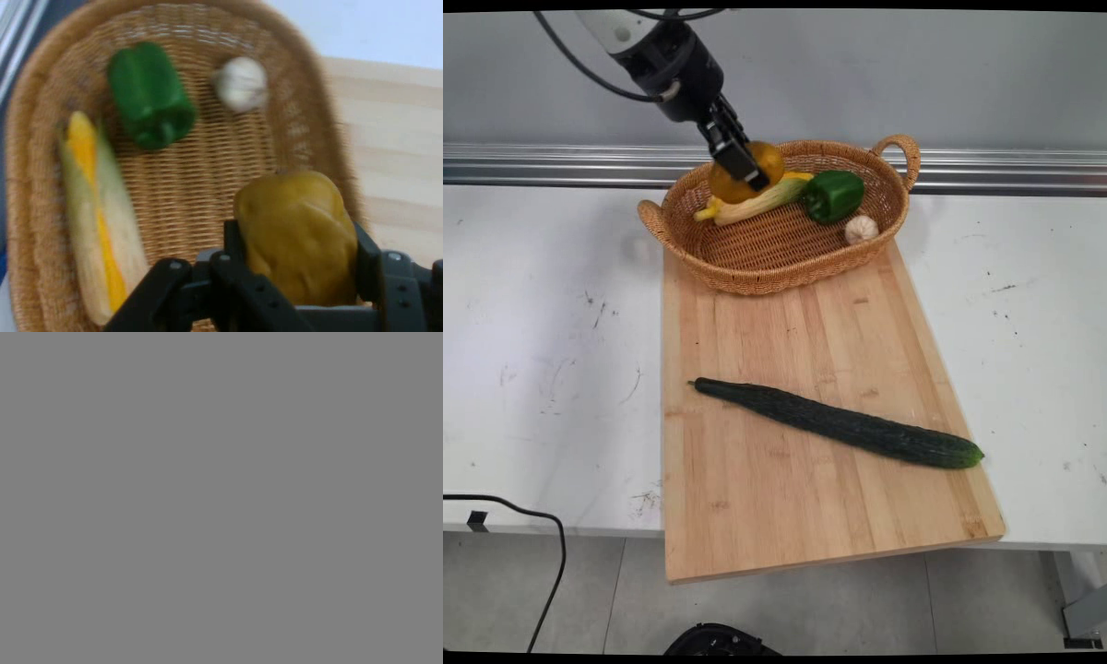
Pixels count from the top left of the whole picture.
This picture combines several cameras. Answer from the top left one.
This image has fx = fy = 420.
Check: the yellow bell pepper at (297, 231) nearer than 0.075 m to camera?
no
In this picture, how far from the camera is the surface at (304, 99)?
36.7 cm
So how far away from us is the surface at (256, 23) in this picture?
37.6 cm
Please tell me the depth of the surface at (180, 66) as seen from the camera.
41.5 cm
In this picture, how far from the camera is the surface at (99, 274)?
31.6 cm
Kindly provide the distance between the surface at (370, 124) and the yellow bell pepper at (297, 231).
29.1 cm
